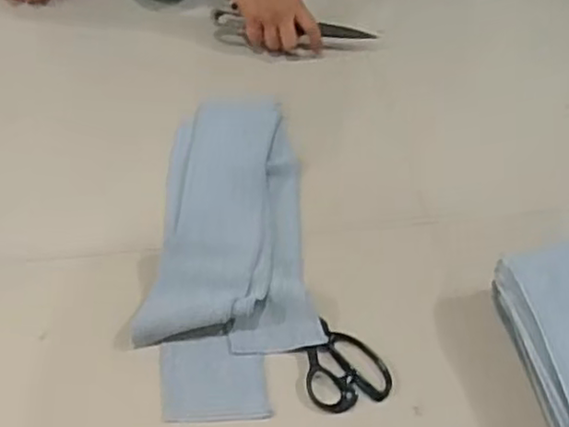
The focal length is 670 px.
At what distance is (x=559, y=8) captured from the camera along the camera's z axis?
1187 millimetres

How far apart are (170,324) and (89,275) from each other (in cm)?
12.3

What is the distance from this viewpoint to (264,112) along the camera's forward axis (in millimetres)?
906

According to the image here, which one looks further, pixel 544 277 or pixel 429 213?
pixel 429 213

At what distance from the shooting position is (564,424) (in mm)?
611

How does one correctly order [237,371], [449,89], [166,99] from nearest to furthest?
[237,371] → [166,99] → [449,89]

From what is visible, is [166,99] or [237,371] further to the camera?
[166,99]

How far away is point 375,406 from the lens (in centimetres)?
66.0

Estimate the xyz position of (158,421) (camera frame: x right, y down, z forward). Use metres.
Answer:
(-0.119, 0.196, 0.643)

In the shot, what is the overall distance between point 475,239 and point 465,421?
22.4cm

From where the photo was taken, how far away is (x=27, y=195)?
2.989ft

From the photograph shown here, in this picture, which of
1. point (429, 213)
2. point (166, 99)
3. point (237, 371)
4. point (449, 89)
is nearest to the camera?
point (237, 371)

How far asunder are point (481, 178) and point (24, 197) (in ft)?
1.992

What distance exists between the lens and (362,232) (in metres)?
0.807

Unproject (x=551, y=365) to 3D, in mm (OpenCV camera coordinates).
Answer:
(250, 142, 627)

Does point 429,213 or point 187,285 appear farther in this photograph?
point 429,213

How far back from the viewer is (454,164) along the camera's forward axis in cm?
91.4

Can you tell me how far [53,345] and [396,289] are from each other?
365mm

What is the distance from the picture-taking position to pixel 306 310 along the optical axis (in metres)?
0.714

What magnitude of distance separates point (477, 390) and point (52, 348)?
424 millimetres

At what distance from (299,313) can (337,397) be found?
0.096m

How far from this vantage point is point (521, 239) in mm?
772

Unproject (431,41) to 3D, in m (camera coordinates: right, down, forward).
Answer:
(0.256, -0.299, 1.165)
